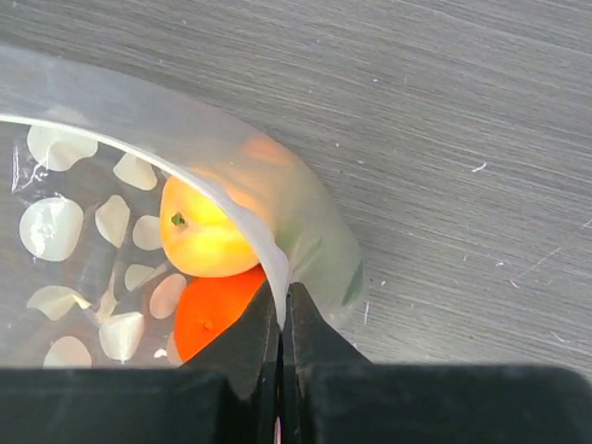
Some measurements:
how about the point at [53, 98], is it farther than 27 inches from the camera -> No.
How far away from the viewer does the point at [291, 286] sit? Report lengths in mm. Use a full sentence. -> Seen from the camera, the point at [291, 286] lies at a depth of 138 millimetres.
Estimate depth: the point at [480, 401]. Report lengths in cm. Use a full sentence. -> From the lens, the point at [480, 401] is about 3.3 centimetres away.
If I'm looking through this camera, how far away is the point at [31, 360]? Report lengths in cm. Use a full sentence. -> The range from the camera to the point at [31, 360] is 33.9 centimetres.
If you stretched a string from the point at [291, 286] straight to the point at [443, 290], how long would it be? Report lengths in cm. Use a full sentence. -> In the real scene, the point at [291, 286] and the point at [443, 290] are separated by 23.7 centimetres, point to point.
